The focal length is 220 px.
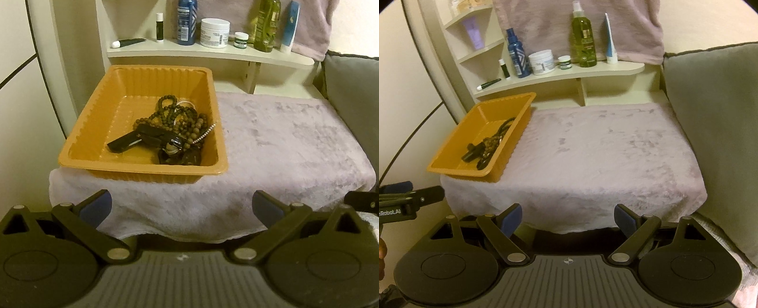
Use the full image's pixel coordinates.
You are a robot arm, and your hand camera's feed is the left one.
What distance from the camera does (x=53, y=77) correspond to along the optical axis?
0.484m

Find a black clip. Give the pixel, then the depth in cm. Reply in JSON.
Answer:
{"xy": [129, 141], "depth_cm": 32.4}

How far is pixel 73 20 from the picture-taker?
0.410 meters

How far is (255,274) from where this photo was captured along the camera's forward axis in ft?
0.167

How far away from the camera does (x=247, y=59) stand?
16.33 inches

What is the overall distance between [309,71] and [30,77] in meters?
0.764

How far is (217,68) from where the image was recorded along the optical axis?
0.522 meters

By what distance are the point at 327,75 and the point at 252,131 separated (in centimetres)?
32.1

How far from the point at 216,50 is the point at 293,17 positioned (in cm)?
21.0

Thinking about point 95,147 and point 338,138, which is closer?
point 95,147

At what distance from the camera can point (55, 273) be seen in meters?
0.044

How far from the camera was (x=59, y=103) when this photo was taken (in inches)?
21.60

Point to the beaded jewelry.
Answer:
[179,121]

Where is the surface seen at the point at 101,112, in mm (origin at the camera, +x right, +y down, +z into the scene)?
(-151, -70, 342)

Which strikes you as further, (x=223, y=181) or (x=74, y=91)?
(x=74, y=91)

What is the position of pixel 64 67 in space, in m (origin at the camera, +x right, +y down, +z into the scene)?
(-0.340, -0.230, 0.477)

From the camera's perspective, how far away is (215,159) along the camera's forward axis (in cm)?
25.9

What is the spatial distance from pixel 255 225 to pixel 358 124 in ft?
1.096

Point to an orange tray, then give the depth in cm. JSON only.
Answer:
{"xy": [95, 118], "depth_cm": 32.2}

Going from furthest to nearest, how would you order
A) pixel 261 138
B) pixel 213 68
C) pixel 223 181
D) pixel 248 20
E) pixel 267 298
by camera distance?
pixel 213 68, pixel 248 20, pixel 261 138, pixel 223 181, pixel 267 298
